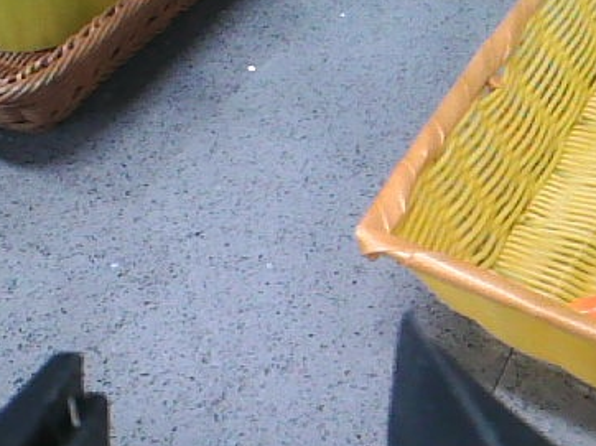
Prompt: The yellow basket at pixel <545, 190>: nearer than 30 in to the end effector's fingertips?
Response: yes

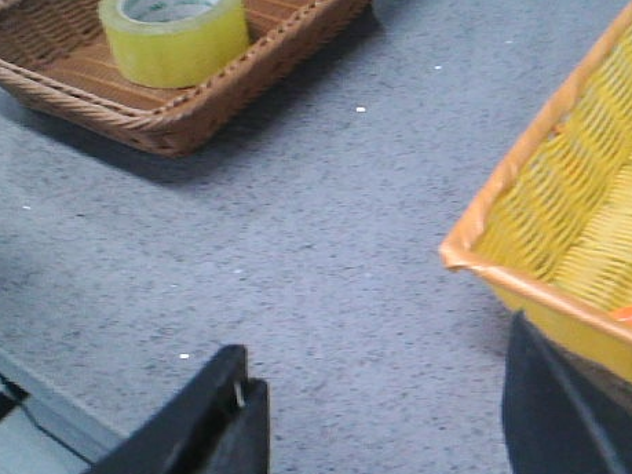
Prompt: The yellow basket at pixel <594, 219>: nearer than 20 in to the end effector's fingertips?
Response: yes

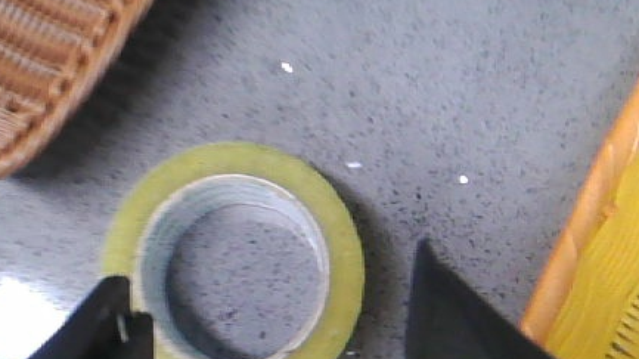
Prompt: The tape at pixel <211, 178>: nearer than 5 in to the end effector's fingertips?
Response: no

